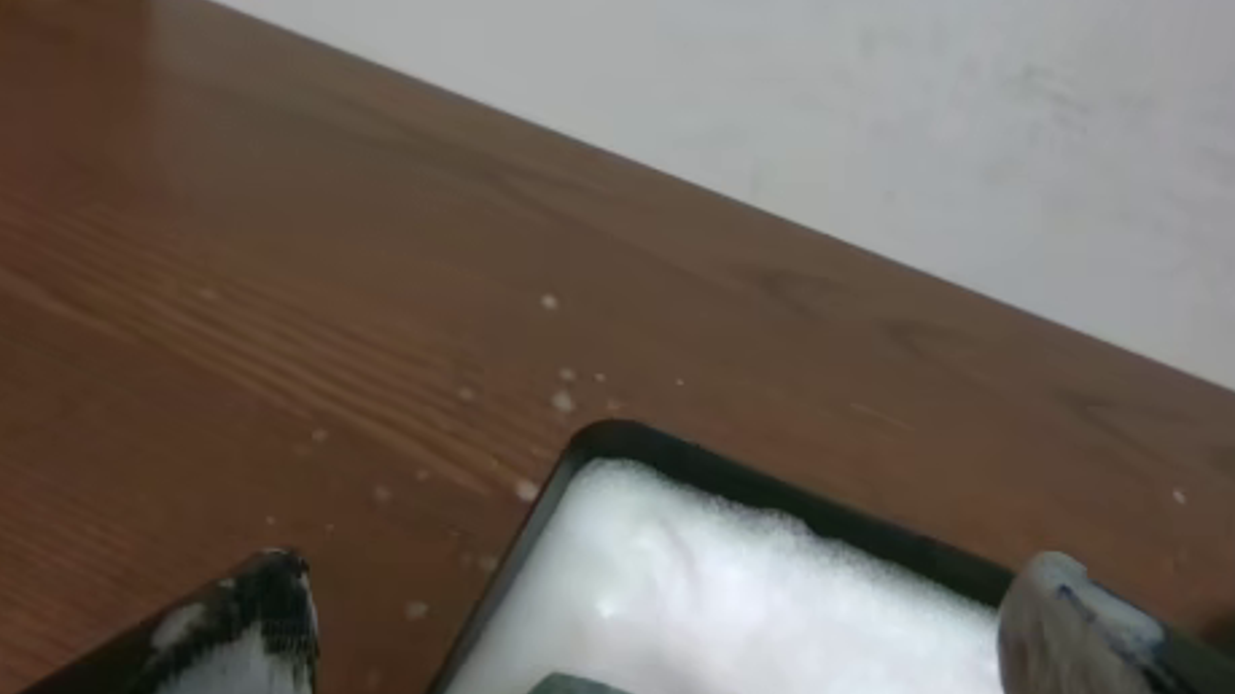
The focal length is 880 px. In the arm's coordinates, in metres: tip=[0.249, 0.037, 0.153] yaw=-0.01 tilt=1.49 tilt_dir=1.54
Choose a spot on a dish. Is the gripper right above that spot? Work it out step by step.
Dish: pixel (711, 585)
Going straight down, the gripper lands: below the picture
Gap right in the picture ≈ 0.059 m
Gap up in the picture ≈ 0.129 m
Picture right, in the arm's axes = (cos(yaw), sin(yaw)) = (cos(-0.01), sin(-0.01)) = (1.000, -0.010)
Picture up, in the arm's axes = (-sin(yaw), cos(yaw)) = (0.010, 1.000)
Move = gap right · picture right + gap up · picture up = 0.059 · (1.000, -0.010) + 0.129 · (0.010, 1.000) = (0.060, 0.128) m
Target = tip + move = (0.249, 0.037) + (0.060, 0.128) = (0.309, 0.165) m
Distance to move = √(0.060² + 0.128²) = 0.141 m
Lined up (within 0.02 m)? 0.141 ≥ 0.02, so no
